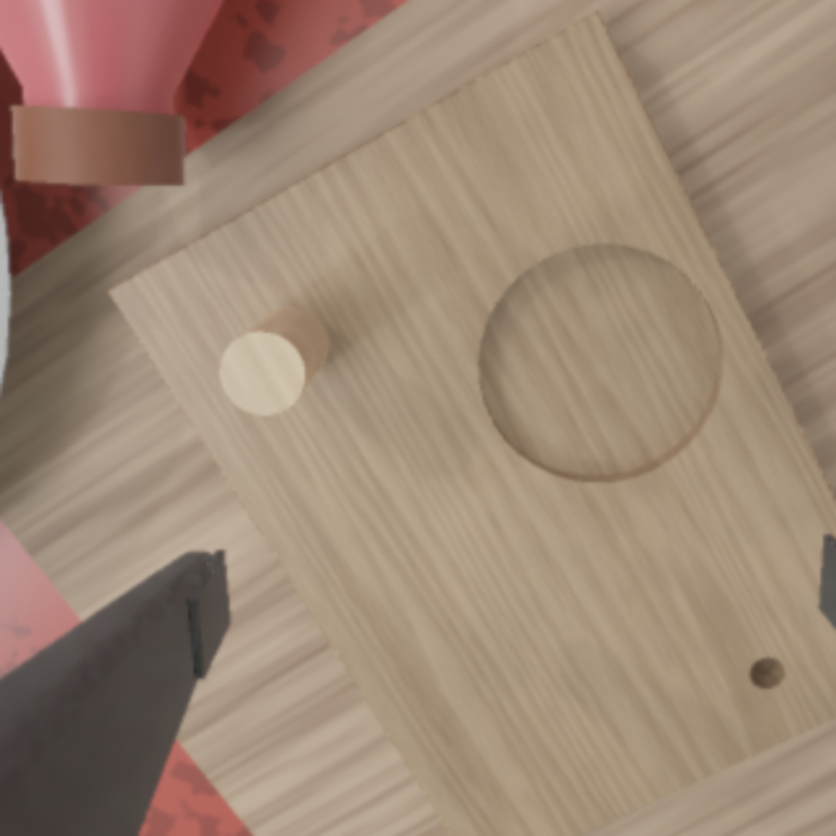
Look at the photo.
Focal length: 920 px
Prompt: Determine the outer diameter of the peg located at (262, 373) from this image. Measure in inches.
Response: 0.6 inches

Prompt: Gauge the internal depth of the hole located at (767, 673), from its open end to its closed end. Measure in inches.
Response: 0.3 inches

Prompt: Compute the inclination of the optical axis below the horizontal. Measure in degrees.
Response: 74°

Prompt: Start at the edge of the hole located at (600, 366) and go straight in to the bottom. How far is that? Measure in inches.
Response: 0.2 inches

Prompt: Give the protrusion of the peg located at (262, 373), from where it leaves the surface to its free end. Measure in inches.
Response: 1.1 inches

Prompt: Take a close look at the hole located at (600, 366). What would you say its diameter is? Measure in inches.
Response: 2.1 inches

